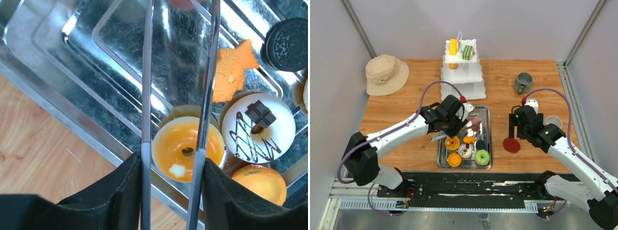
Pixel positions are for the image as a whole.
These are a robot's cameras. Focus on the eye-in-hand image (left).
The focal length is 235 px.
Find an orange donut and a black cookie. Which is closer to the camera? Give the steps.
Orange donut: at (187, 149), depth ≈ 22.7 cm
Black cookie: at (292, 36), depth ≈ 20.1 cm
Depths: 20.1 < 22.7
Answer: black cookie
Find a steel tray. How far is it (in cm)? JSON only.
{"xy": [22, 59], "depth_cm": 23.1}
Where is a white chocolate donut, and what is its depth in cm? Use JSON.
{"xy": [259, 128], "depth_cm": 22.4}
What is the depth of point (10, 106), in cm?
24.9
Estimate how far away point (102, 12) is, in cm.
21.4
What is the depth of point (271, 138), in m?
0.215
